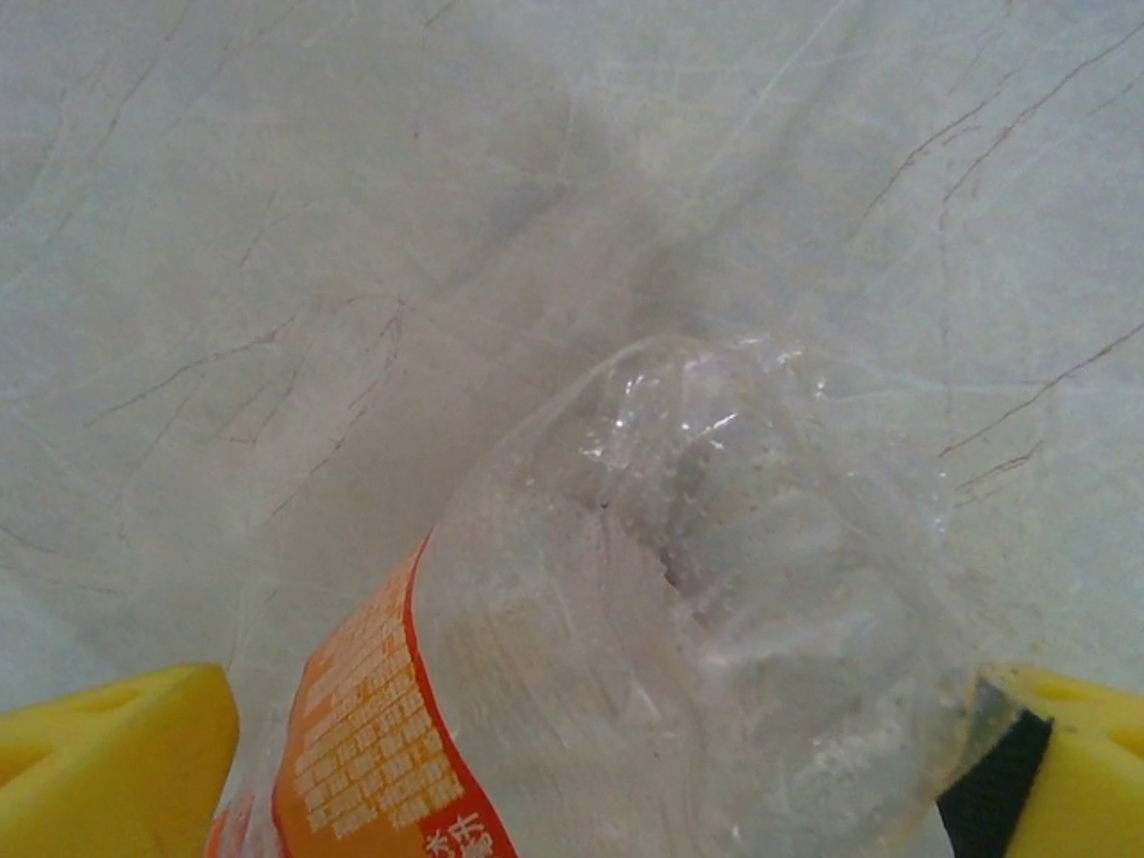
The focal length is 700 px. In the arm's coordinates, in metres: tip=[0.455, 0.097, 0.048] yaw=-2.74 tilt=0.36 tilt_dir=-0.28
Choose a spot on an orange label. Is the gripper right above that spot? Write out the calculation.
Orange label: pixel (376, 782)
Going straight down, the gripper lands at: (574, 696)
Error right in the picture ≈ -0.019 m
Error up in the picture ≈ -0.003 m
Picture right, in the arm's axes = (cos(yaw), sin(yaw)) = (cos(-2.74), sin(-2.74)) = (-0.920, -0.391)
Picture up, in the arm's axes = (-sin(yaw), cos(yaw)) = (0.391, -0.920)
Move = error right * picture right + error up * picture up = -0.019 * (-0.920, -0.391) + (-0.003) * (0.391, -0.920) = (0.016, 0.010) m
New position = tip + move = (0.455, 0.097) + (0.016, 0.010) = (0.471, 0.107) m
Length of the move = sqrt(0.016^2 + 0.010^2) = 0.019 m
Lined up (within 0.02 m)? 0.019 < 0.02, so yes
